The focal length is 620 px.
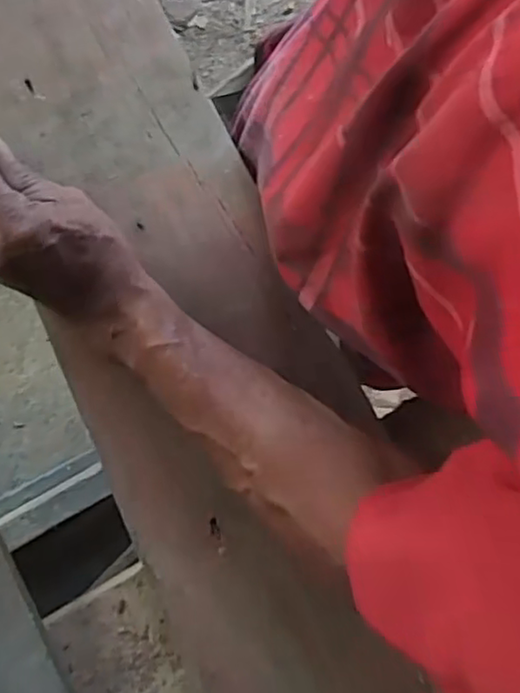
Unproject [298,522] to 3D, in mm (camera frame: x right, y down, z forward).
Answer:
(15, 82, 353)

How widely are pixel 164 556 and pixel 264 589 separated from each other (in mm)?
67

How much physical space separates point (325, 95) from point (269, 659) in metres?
0.343

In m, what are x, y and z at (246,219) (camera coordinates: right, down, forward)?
(-0.010, -0.092, 0.440)

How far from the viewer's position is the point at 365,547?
32.6 centimetres

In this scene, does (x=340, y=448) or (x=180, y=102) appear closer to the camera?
(x=340, y=448)

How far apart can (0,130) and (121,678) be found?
0.371 metres

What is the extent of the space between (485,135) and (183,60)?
30.4cm

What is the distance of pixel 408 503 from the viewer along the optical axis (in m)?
0.334

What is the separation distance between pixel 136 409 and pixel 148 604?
0.130 metres

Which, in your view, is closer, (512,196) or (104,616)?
(512,196)

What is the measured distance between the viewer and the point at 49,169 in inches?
16.31

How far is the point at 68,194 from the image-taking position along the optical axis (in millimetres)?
368

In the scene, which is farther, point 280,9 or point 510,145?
point 280,9

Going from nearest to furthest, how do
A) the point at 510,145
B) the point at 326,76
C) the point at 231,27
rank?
the point at 510,145, the point at 326,76, the point at 231,27

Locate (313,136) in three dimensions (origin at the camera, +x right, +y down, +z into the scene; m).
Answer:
(0.031, -0.125, 0.361)

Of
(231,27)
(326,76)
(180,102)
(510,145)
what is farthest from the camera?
(231,27)

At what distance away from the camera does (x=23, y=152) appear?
410 mm

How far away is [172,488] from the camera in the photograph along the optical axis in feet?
1.393

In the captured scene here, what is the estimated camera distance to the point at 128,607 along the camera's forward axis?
0.454 metres

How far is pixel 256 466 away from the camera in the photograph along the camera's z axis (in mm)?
361

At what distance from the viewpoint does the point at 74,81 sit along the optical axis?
0.418 metres

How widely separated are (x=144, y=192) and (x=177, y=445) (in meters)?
0.171
